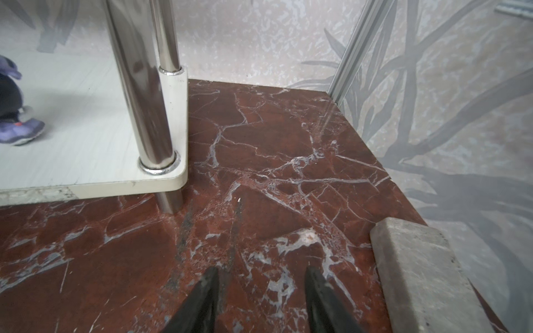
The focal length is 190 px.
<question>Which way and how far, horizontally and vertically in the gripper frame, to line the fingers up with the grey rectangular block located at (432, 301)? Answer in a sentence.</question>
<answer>Shift 14.1 cm right and 7.2 cm down.</answer>
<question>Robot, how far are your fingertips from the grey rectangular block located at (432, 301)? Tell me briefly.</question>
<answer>Roughly 16.1 cm.</answer>
